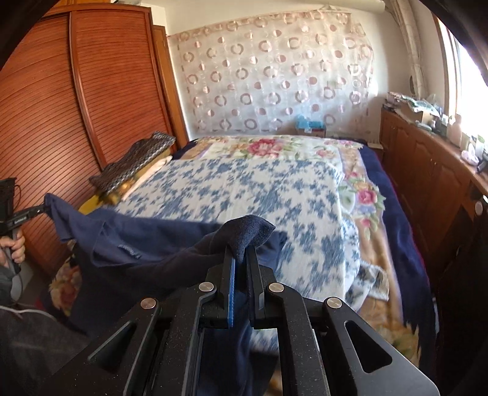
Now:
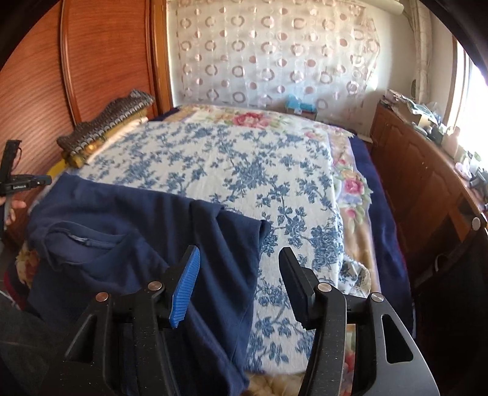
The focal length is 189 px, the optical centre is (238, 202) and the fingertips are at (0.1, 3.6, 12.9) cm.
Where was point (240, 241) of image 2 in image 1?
[263, 252]
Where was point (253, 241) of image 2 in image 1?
[274, 251]
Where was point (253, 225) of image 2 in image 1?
[273, 240]
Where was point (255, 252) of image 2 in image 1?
[276, 260]
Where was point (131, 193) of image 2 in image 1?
[173, 224]
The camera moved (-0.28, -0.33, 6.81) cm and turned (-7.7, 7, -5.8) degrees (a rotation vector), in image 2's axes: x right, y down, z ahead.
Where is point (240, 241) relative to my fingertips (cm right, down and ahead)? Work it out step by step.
In image 1: (263, 252)
Lens distortion: too large to triangulate
Depth ~ 19.9 cm
Right of the camera = (x - centre x) * depth / focal length = (240 - 238) * 19.9 / 189 = 0.2 cm
Down from the camera = (y - centre y) * depth / focal length = (241 - 202) * 19.9 / 189 = 4.1 cm
From the fingertips = (right, down, depth) - fingertips = (0.2, 4.1, 19.9) - (0.1, 3.6, 12.9) = (0.1, 0.5, 7.0) cm
Between the fingers? no
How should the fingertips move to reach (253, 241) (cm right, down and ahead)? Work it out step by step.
In image 1: (274, 251)
Lens distortion: too large to triangulate
Depth ~ 19.8 cm
Right of the camera = (x - centre x) * depth / focal length = (253 - 238) * 19.8 / 189 = 1.6 cm
Down from the camera = (y - centre y) * depth / focal length = (241 - 202) * 19.8 / 189 = 4.1 cm
From the fingertips = (right, down, depth) - fingertips = (1.6, 4.1, 19.8) - (0.1, 3.6, 12.9) = (1.5, 0.5, 6.9) cm
Between the fingers? no
